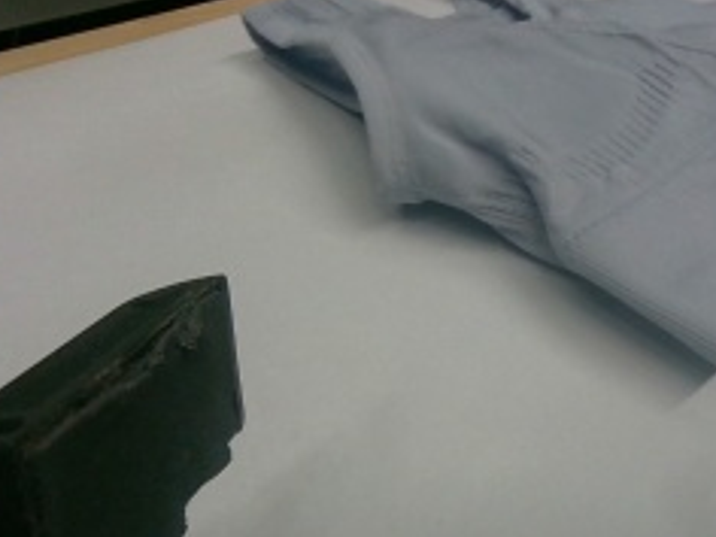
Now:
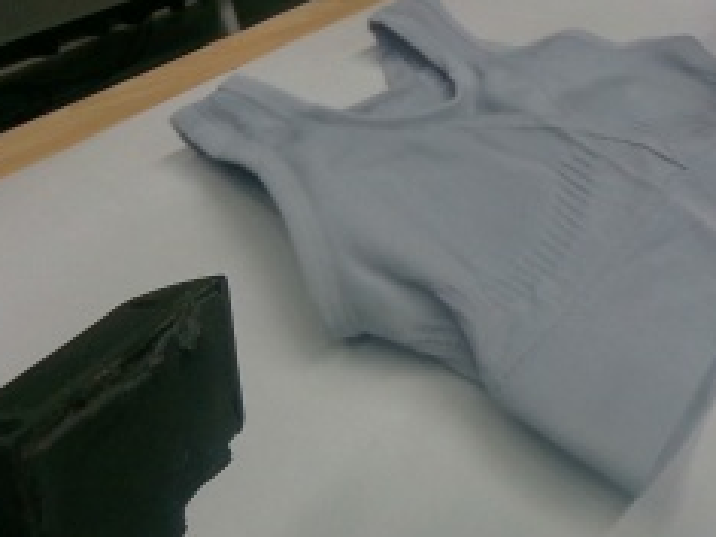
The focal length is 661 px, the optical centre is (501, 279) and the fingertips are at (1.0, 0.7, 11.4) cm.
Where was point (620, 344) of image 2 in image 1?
[699, 229]
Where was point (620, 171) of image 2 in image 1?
[704, 81]
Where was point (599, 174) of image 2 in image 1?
[681, 82]
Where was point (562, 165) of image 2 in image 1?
[643, 70]
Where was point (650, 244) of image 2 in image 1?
out of view
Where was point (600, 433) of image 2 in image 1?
[679, 297]
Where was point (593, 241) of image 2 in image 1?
[672, 139]
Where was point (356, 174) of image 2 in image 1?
[430, 55]
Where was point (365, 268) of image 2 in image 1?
[434, 129]
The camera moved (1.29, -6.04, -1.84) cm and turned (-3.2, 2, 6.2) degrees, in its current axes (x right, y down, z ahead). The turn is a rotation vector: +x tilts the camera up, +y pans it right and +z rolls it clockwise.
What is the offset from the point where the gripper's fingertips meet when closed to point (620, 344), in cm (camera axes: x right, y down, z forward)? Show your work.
In image 1: (699, 229)
Lens distortion: small
Corrected for the turn = (699, 229) rotated by (3.2, -2, -6.2) degrees = (667, 173)
Disparity in y = 173 − 344 = -171 px
Pixels from centre = 173 − 279 = -106 px
Depth = (focal length × move down − pixels from centre × move ahead) / disparity = (661 × (-6.04) − (-106) × (-1.84)) / (-171) = (-3992.44 − 195.04) / (-171) = -4187.48 / (-171) = 24.5 cm
Right of the camera = (x − centre x) × depth / focal length = (620 − 501) × 24.5 / 661 = 4.4 cm
Down from the camera = (y − centre y) × depth / focal length = (344 − 279) × 24.5 / 661 = 2.4 cm
Offset = (right, down, depth) − fingertips = (4.4, 2.4, 24.5) − (1.0, 0.7, 11.4) = (3.4, 1.7, 13.1) cm
Between the fingers? no
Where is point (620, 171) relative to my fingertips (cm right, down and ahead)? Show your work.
In image 1: (704, 81)
Lens distortion: small
Corrected for the turn = (704, 81) rotated by (3.2, -2, -6.2) degrees = (658, 22)
Disparity in y = 22 − 171 = -149 px
Pixels from centre = 22 − 279 = -257 px
Depth = (focal length × move down − pixels from centre × move ahead) / disparity = (661 × (-6.04) − (-257) × (-1.84)) / (-149) = (-3992.44 − 472.88) / (-149) = -4465.32 / (-149) = 30.0 cm
Right of the camera = (x − centre x) × depth / focal length = (620 − 501) × 30.0 / 661 = 5.4 cm
Down from the camera = (y − centre y) × depth / focal length = (171 − 279) × 30.0 / 661 = -4.9 cm
Offset = (right, down, depth) − fingertips = (5.4, -4.9, 30.0) − (1.0, 0.7, 11.4) = (4.4, -5.6, 18.6) cm
Between the fingers? no
